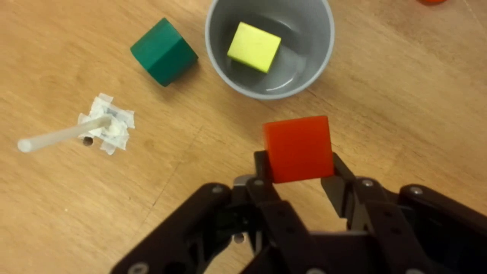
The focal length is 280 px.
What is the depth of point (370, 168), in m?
0.242
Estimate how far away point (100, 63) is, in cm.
24.6
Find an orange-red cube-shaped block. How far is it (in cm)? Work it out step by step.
Pixel: (299, 150)
Edges: (268, 153), (331, 145)
Apparent size = √((331 - 268)² + (153 - 145)²) = 64 px
Real size ≈ 3.2 cm
Depth = focal length · real size / apparent size = 280 · 3.2 / 64 = 14.0 cm
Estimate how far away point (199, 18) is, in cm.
24.3
